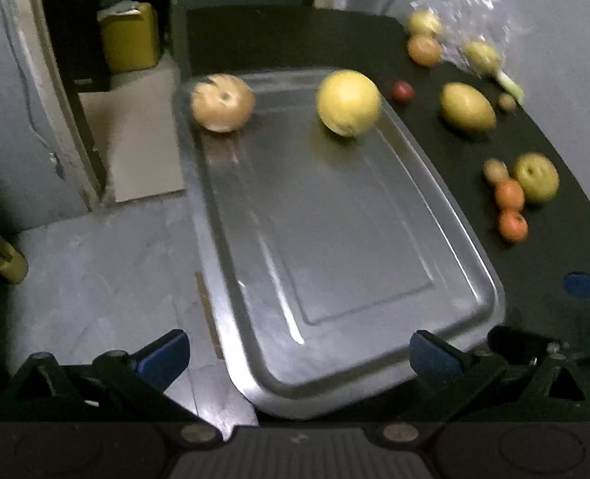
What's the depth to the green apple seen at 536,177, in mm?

It's about 266 millimetres away.

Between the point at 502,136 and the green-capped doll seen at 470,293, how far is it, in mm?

I can't spot any green-capped doll.

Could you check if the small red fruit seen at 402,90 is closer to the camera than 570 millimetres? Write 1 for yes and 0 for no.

1

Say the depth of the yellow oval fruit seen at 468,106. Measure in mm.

Roughly 304 millimetres from the viewpoint.

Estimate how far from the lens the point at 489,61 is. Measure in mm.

About 411 millimetres from the camera.

